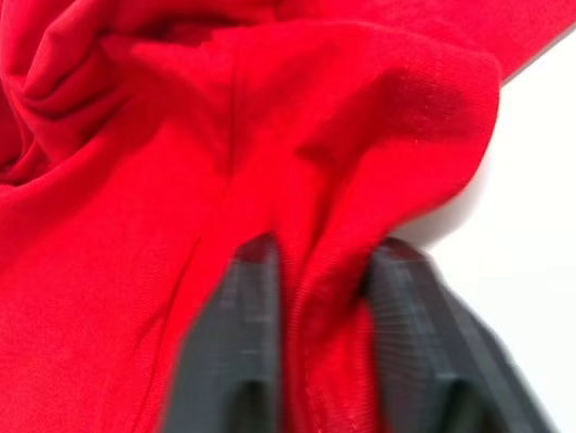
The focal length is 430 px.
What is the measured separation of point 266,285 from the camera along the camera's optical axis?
0.238ft

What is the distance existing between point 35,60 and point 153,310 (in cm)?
7.1

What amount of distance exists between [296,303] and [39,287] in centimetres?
7.6

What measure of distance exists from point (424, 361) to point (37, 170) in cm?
12.1

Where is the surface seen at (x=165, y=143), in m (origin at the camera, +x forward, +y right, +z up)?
(0.119, -0.035, 0.021)

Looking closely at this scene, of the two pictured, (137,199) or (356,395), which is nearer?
(356,395)

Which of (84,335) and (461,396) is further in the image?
(84,335)

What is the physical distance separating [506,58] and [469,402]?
0.075 metres

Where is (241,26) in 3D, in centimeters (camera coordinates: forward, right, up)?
(10.7, -1.2, 4.8)

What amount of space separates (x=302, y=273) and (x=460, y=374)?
1.31 inches

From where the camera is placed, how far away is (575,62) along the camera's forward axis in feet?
0.323

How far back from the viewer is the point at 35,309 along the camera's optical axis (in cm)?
10.9

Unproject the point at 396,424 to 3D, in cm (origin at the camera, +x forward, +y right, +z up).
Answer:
(7.2, 1.8, -3.5)

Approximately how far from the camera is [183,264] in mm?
105

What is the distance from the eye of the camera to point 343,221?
84 mm

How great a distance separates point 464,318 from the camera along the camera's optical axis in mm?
68

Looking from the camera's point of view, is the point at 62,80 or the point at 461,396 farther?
the point at 62,80

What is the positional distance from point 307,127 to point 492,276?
5.1 cm

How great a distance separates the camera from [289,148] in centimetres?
9.7

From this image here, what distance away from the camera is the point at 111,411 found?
95mm

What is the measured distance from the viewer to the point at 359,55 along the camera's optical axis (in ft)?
0.290
